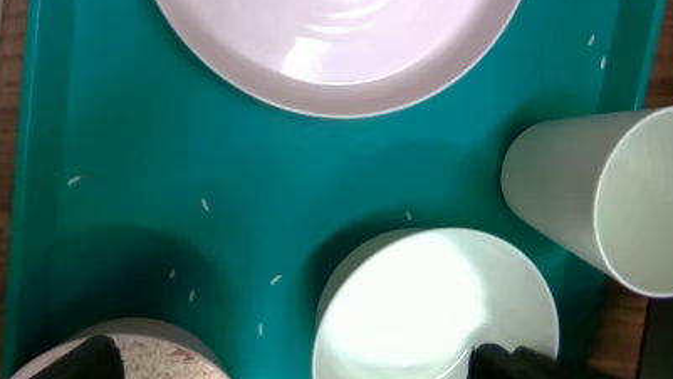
Prompt: is the small white bowl at pixel <432, 347> more distant from the lens than the surface at <185, 24>
Answer yes or no.
Response: Yes.

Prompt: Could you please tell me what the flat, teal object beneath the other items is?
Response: It is a tray.

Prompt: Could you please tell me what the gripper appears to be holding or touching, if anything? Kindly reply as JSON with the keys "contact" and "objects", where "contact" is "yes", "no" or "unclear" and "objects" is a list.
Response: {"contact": "unclear", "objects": ["white cup or bowl at the bottom edge", "container of grains at the bottom left"]}

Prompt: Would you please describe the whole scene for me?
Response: A teal tray rests on a brown wooden surface, with a pale pinkish dish, white cups or bowls, and a container of light grains on or around it. A few loose grains are scattered across the tray. Dark gripper parts can be seen along the bottom edge of the photo.

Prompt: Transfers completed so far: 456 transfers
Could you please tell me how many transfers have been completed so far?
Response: 456 transfers

